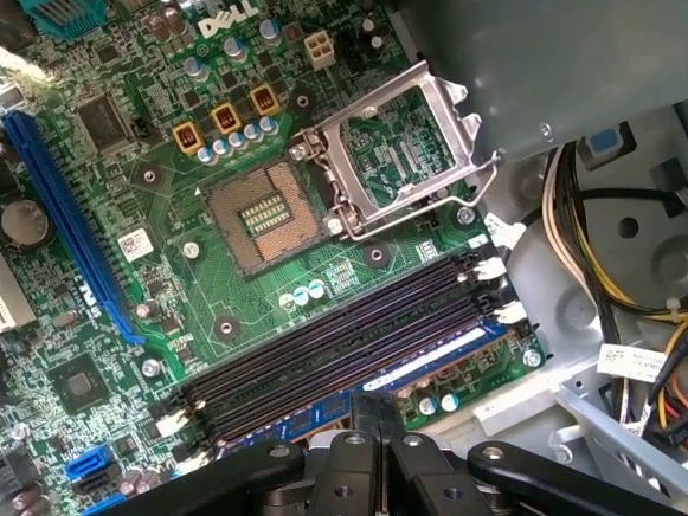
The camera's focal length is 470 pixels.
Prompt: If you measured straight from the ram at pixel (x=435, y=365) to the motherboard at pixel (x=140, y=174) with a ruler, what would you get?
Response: 0.151 m.

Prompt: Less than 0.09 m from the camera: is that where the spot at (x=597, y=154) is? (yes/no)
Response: No.

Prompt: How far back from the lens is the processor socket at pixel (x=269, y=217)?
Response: 0.208 m.

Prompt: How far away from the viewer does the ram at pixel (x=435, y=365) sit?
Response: 0.186 m.

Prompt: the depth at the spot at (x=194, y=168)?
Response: 0.207 m.

